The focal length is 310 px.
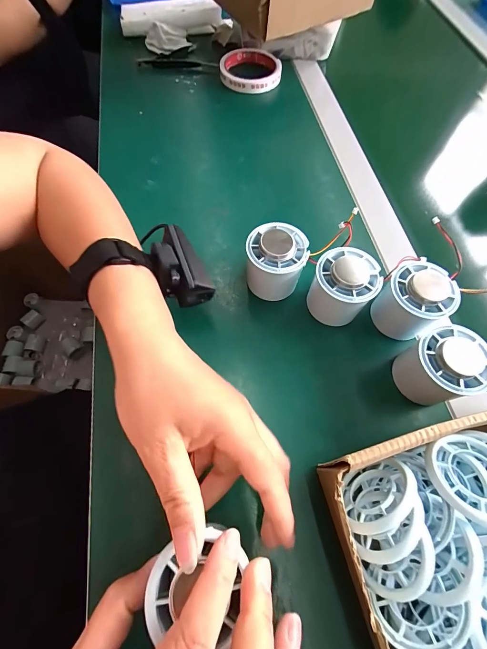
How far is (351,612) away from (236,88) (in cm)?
59.8

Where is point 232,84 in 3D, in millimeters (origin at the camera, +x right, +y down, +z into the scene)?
(-16, -350, 449)

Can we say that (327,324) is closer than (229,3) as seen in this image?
Yes

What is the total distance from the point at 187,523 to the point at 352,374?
0.179 metres

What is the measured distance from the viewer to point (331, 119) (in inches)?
22.81

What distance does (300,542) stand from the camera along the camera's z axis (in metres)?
0.230

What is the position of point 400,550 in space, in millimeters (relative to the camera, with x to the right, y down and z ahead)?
(92, 133, 182)

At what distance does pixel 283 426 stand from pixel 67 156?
0.311 m

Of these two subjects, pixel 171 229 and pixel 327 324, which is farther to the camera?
pixel 327 324

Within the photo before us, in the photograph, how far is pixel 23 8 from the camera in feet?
1.587

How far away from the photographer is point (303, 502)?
0.239m

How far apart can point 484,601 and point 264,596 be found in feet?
0.424

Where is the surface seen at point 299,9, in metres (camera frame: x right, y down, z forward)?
(0.069, -0.383, 0.374)

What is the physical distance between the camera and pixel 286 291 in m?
0.297

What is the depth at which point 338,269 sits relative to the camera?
0.254 m

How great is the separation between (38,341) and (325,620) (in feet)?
3.542

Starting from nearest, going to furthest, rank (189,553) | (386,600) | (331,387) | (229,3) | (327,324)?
(189,553), (386,600), (331,387), (327,324), (229,3)

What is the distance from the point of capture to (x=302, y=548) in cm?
22.8

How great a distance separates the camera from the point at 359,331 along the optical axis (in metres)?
0.298

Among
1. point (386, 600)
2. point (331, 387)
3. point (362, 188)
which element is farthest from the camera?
point (362, 188)

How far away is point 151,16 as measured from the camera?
1.618 ft

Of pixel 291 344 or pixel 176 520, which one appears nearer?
pixel 176 520

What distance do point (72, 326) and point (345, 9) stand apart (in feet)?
3.437
